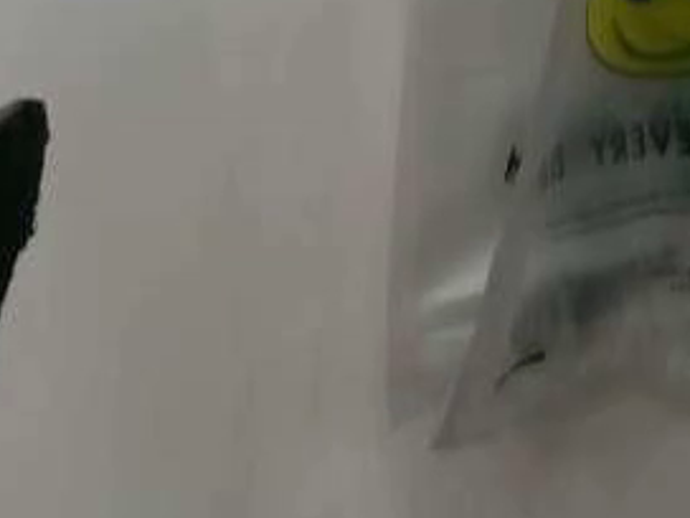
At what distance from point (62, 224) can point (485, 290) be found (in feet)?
0.72

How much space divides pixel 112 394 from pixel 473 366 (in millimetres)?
200

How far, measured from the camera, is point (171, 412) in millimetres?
479

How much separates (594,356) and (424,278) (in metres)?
0.11

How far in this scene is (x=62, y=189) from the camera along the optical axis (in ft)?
1.37

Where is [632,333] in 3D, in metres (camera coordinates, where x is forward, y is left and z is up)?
(0.462, -0.155, -0.029)

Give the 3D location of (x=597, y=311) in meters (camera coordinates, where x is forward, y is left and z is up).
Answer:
(0.450, -0.133, -0.019)

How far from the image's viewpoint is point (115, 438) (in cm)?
47.9

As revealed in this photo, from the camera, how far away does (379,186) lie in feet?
1.49

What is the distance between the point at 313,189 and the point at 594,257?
15.0 cm

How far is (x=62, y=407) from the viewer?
18.31 inches

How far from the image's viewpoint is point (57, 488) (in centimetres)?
48.4

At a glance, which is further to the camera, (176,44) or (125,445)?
(125,445)

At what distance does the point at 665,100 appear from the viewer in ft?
1.41

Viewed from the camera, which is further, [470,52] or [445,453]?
[445,453]

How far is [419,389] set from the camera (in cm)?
43.4

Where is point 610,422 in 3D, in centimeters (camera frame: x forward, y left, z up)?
(54.2, -16.6, -7.5)

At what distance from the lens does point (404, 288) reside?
0.41m

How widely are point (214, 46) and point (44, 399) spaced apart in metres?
0.18

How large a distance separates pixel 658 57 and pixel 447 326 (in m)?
0.15

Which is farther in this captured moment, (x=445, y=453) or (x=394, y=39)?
(x=445, y=453)
